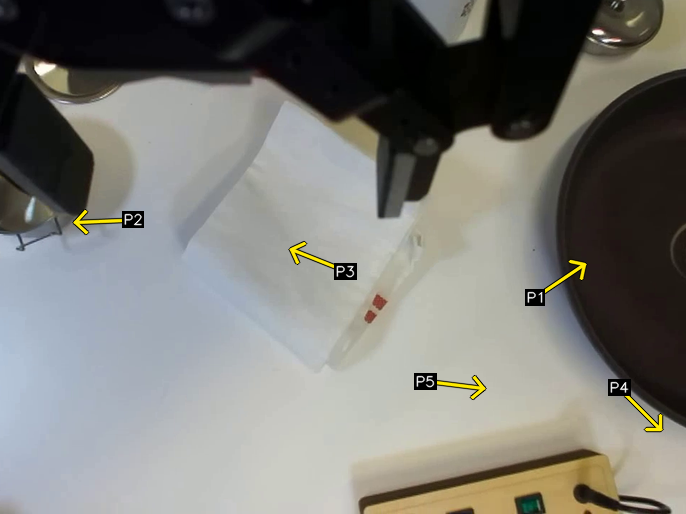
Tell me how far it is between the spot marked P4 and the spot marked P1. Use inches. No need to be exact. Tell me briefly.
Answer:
Somewhere around 6 inches.
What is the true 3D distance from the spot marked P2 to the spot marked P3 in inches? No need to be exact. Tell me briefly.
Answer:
Somewhere around 8 inches.
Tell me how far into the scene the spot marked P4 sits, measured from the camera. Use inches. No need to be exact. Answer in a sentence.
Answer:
Its depth is about 18 inches.
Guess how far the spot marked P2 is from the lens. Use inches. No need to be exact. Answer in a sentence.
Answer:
Its depth is about 18 inches.
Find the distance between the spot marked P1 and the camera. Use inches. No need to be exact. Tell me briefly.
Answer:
Close to 18 inches.
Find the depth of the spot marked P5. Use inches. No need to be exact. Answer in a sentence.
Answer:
It's 18 inches away.
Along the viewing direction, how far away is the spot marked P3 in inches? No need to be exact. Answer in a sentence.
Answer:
It's about 17 inches away.
